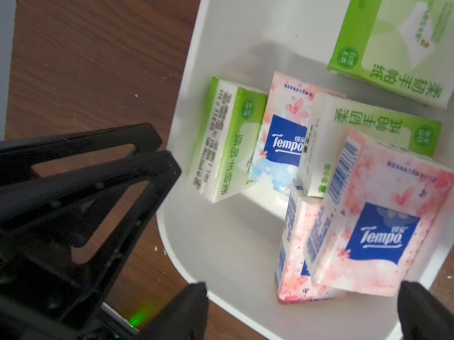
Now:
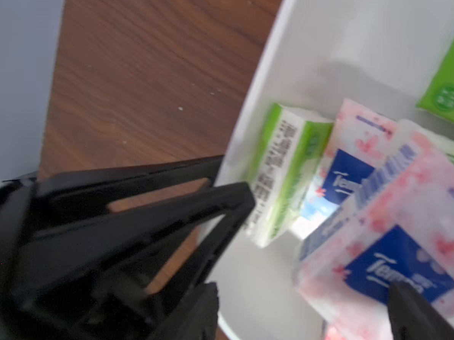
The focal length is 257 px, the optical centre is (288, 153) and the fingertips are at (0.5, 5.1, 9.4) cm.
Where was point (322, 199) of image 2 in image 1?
[265, 160]
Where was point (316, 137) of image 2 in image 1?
[250, 103]
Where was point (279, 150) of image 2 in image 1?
[219, 115]
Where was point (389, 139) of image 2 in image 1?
[311, 100]
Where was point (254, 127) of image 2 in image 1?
[195, 97]
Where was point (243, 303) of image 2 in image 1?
[205, 256]
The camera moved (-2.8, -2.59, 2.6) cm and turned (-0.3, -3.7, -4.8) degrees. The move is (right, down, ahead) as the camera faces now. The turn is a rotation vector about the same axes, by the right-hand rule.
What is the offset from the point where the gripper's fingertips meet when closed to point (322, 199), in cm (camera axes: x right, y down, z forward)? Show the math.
Same point in image 1: (265, 160)
Lens distortion: small
Without the rotation = (265, 160) rotated by (0.3, 3.7, 4.8) degrees = (281, 157)
Parallax in y = 157 - 199 = -42 px
Pixels from centre = 157 - 153 = 4 px
Depth = (focal length · move down - pixels from centre · move ahead) / parallax = (257 · (-2.59) - 4 · 2.6) / (-42) = (-665.63 - 10.4) / (-42) = -676.03 / (-42) = 16.1 cm
Right of the camera ≈ 2.1 cm
Down from the camera ≈ 2.7 cm
From the fingertips = (right, down, depth) - fingertips = (2.1, 2.7, 16.1) - (0.5, 5.1, 9.4) = (1.6, -2.4, 6.7) cm
If I closed now, would that point be between the fingertips? no
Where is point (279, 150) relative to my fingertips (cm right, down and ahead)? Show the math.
Same point in image 1: (219, 115)
Lens distortion: small
Without the rotation = (219, 115) rotated by (0.3, 3.7, 4.8) degrees = (240, 109)
Parallax in y = 109 - 150 = -41 px
Pixels from centre = 109 - 153 = -44 px
Depth = (focal length · move down - pixels from centre · move ahead) / parallax = (257 · (-2.59) - (-44) · 2.6) / (-41) = (-665.63 - (-114.4)) / (-41) = -551.23 / (-41) = 13.4 cm
Right of the camera = (x - centre x) · depth / focal length = (279 - 288) · 13.4 / 257 = -0.5 cm
Down from the camera = (y - centre y) · depth / focal length = (150 - 153) · 13.4 / 257 = -0.2 cm
From the fingertips = (right, down, depth) - fingertips = (-0.5, -0.2, 13.4) - (0.5, 5.1, 9.4) = (-1.0, -5.3, 4.0) cm
If I closed now, would that point be between the fingertips? no
